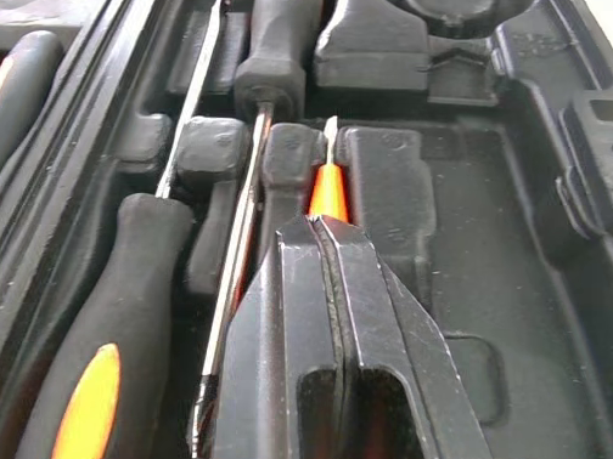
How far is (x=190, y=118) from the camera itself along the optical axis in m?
0.134

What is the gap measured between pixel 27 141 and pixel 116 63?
36mm

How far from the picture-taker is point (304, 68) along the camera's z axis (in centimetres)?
14.6

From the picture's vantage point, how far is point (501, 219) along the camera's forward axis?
131mm

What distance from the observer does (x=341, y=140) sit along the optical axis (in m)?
0.128

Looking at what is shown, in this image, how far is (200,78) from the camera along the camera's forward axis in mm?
144

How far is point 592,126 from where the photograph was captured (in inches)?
4.73

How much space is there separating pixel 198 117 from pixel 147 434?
3.22 inches

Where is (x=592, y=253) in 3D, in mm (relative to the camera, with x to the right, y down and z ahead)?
(64, 5, 111)

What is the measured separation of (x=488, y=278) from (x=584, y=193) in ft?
0.097

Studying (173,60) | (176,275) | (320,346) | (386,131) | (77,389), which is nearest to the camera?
(320,346)

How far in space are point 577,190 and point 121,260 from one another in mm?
107

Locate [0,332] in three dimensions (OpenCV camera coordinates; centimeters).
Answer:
(-6.0, 2.0, 9.0)

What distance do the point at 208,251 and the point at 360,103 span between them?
70mm

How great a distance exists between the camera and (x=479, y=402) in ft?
0.340

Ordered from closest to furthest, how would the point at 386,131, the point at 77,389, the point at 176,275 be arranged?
the point at 77,389 → the point at 176,275 → the point at 386,131

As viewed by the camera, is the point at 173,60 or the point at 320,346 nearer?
the point at 320,346

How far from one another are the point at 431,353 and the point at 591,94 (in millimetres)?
92

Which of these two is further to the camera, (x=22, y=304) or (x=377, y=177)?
(x=377, y=177)

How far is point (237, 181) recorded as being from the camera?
12.3 cm

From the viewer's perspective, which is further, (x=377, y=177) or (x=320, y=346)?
(x=377, y=177)

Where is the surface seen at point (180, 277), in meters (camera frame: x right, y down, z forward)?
(-0.029, 0.011, 0.107)

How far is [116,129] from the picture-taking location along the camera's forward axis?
0.419 ft
